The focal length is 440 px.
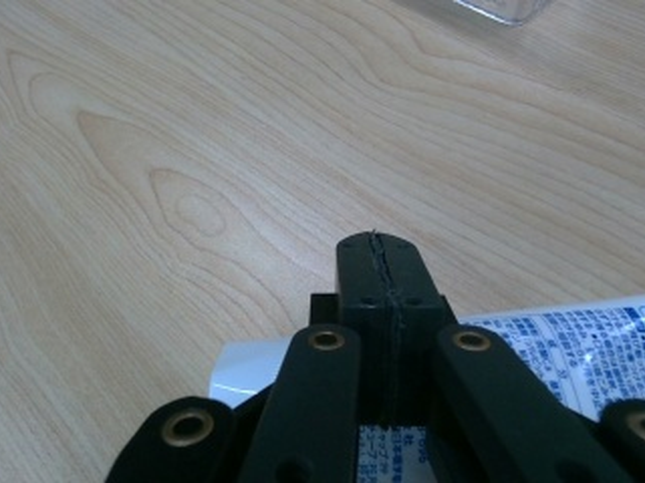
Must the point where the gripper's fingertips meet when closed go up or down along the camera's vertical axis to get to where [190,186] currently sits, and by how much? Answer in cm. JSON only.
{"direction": "up", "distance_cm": 3.0}

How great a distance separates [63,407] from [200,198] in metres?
0.083

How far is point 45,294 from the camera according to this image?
6.21 inches

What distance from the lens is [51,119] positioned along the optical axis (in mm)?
201

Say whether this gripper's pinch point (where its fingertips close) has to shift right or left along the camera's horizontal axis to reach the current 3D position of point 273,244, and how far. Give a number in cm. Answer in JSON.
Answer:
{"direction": "left", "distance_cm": 3.0}

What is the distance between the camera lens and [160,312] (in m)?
0.149

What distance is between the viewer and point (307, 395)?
0.060m

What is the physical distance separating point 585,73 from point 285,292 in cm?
14.9

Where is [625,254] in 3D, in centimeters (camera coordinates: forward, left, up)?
(13.6, -9.7, -0.4)

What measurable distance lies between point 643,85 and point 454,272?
112 mm

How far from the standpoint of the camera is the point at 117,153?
7.32 inches

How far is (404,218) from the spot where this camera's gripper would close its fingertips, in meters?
0.047

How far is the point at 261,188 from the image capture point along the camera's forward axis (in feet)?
0.550

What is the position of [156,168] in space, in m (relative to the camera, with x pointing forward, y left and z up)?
(0.179, 0.067, 0.030)

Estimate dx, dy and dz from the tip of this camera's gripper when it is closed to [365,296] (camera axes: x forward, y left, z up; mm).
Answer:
(-27, 4, -2)

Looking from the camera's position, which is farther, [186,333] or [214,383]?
[186,333]

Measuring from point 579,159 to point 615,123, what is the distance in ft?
0.076

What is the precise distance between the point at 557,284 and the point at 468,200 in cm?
4.0

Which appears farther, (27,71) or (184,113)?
(27,71)

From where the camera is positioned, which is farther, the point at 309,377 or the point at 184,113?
the point at 184,113

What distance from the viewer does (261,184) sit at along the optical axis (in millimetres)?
169

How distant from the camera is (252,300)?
14.6 centimetres

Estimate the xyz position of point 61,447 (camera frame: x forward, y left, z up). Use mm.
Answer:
(132, 78, -62)

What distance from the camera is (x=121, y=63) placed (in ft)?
0.700

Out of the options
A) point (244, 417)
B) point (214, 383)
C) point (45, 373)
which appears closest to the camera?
point (244, 417)

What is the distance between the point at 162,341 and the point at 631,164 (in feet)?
0.567

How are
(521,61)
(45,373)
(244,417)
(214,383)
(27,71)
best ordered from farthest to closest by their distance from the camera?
(27,71)
(521,61)
(45,373)
(214,383)
(244,417)
